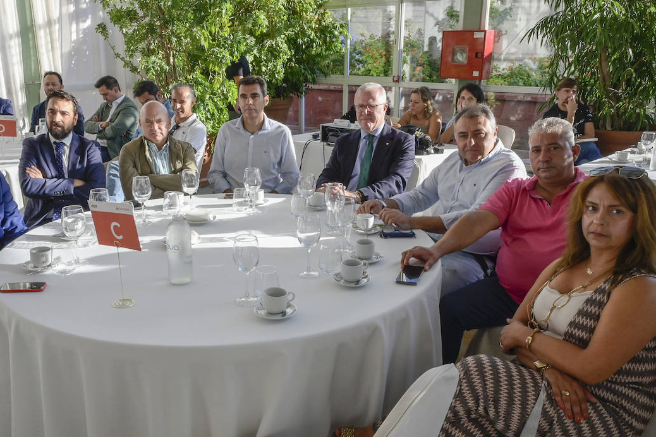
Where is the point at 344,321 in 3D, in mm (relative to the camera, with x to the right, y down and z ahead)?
(45, 297, 1622)

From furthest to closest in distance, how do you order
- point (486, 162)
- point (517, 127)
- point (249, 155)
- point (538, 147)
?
1. point (517, 127)
2. point (249, 155)
3. point (486, 162)
4. point (538, 147)

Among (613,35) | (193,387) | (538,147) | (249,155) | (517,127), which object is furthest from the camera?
(517,127)

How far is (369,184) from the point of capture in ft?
12.2

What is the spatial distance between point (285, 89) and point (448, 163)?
6035 millimetres

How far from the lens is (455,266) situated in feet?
9.11

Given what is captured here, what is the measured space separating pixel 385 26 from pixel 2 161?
21.5 feet

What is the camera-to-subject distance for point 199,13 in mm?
6562

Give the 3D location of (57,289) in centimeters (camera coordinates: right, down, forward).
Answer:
(-89, 23, 179)

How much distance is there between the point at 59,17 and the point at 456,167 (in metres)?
6.41

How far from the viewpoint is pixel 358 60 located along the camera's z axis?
9.45 meters

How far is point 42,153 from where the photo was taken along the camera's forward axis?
337 cm

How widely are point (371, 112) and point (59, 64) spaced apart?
18.5 ft

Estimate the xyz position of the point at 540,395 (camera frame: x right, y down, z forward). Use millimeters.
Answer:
(597, 500, 1611)

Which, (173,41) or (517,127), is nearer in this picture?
(173,41)

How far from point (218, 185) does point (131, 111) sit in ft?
7.20

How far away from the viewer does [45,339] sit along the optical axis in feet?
5.01

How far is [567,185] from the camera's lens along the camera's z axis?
8.27 feet

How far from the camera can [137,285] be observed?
6.01 ft

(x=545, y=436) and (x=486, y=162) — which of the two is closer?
(x=545, y=436)

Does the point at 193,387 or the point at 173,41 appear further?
the point at 173,41

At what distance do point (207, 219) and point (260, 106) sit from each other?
1.74 meters

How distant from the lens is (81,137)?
354cm
